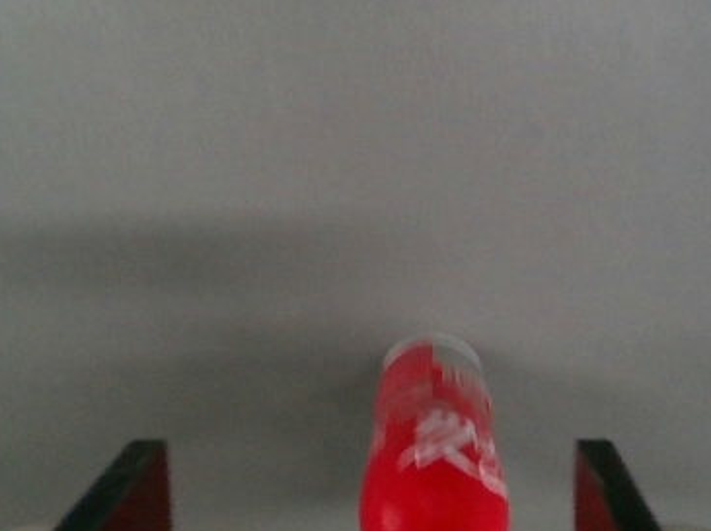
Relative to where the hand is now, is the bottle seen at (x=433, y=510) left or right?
right
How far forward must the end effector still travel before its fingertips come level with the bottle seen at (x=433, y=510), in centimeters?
7
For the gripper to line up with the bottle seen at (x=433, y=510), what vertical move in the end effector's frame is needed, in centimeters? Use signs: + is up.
-5
